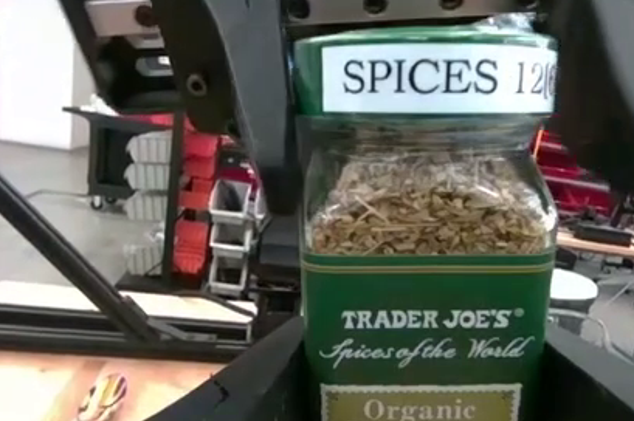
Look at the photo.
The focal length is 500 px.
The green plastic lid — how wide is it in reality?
0.5 inches.
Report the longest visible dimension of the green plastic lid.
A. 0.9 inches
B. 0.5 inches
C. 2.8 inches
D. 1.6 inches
D
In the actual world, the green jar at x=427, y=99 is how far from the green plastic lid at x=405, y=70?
0.2 inches.
